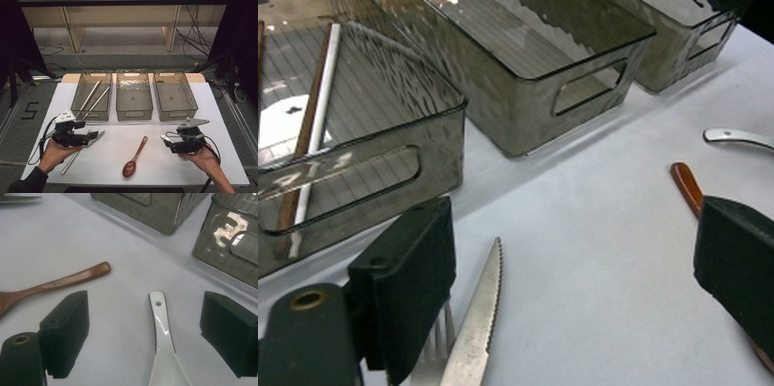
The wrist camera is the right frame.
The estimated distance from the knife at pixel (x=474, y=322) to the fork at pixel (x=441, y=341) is 20mm.
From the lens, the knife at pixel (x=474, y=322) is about 199mm away.
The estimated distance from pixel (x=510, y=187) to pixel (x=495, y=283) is 81mm.
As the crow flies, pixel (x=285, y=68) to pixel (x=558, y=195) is 254mm.
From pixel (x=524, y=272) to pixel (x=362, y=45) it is 256mm.
